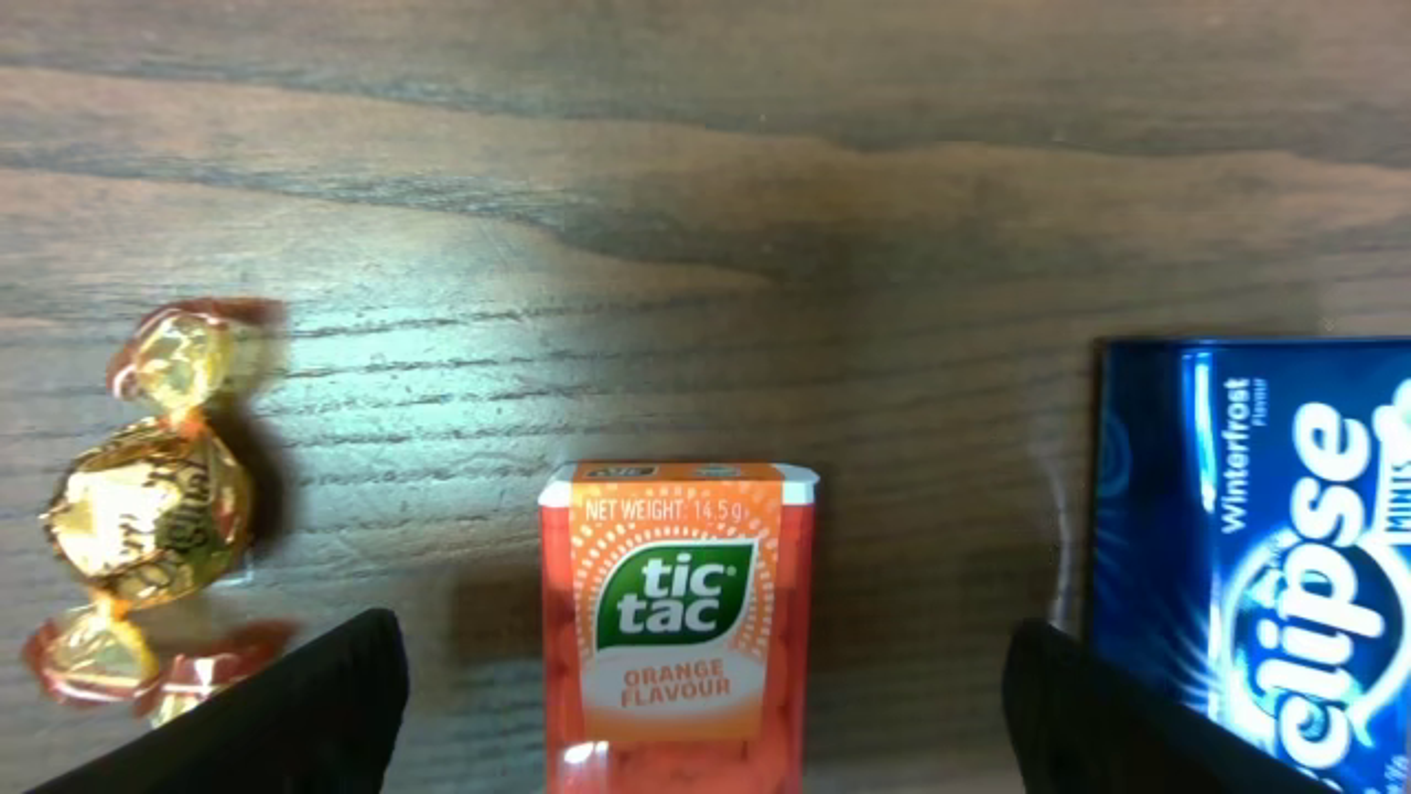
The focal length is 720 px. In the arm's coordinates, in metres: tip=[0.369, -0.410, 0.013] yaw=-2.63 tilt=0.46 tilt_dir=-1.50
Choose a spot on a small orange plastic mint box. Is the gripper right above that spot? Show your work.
Small orange plastic mint box: pixel (677, 550)
Going straight down, the gripper lands at: (688, 652)
Gap right in the image ≈ -0.001 m
Gap up in the image ≈ 0.014 m
Image right, in the arm's axes = (cos(yaw), sin(yaw)) = (cos(-2.63), sin(-2.63)) = (-0.872, -0.490)
Image up, in the arm's axes = (-sin(yaw), cos(yaw)) = (0.490, -0.872)
Move = gap right × image right + gap up × image up = -0.001 × (-0.872, -0.490) + 0.014 × (0.490, -0.872) = (0.008, -0.012) m
New position = tip + move = (0.369, -0.410) + (0.008, -0.012) = (0.377, -0.422) m
Distance to move = √(0.008² + (-0.012)²) = 0.014 m
Lined up (within 0.02 m)? 0.014 < 0.02, so yes
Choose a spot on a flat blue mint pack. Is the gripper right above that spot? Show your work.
Flat blue mint pack: pixel (1268, 530)
Going straight down, the gripper lands at: (688, 652)
Gap right in the image ≈ 0.082 m
Gap up in the image ≈ 0.018 m
Image right, in the arm's axes = (cos(yaw), sin(yaw)) = (cos(-2.63), sin(-2.63)) = (-0.872, -0.490)
Image up, in the arm's axes = (-sin(yaw), cos(yaw)) = (0.490, -0.872)
Move = gap right × image right + gap up × image up = 0.082 × (-0.872, -0.490) + 0.018 × (0.490, -0.872) = (-0.063, -0.056) m
New position = tip + move = (0.369, -0.410) + (-0.063, -0.056) = (0.306, -0.466) m
Distance to move = √((-0.063)² + (-0.056)²) = 0.084 m
Lined up (within 0.02 m)? 0.084 ≥ 0.02, so no
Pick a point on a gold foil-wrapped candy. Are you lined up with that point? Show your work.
Gold foil-wrapped candy: pixel (142, 519)
Going straight down, the gripper lands at: (688, 652)
Gap right in the image ≈ -0.073 m
Gap up in the image ≈ 0.018 m
Image right, in the arm's axes = (cos(yaw), sin(yaw)) = (cos(-2.63), sin(-2.63)) = (-0.872, -0.490)
Image up, in the arm's axes = (-sin(yaw), cos(yaw)) = (0.490, -0.872)
Move = gap right × image right + gap up × image up = -0.073 × (-0.872, -0.490) + 0.018 × (0.490, -0.872) = (0.072, 0.020) m
New position = tip + move = (0.369, -0.410) + (0.072, 0.020) = (0.441, -0.390) m
Distance to move = √(0.072² + 0.020²) = 0.075 m
Lined up (within 0.02 m)? 0.075 ≥ 0.02, so no
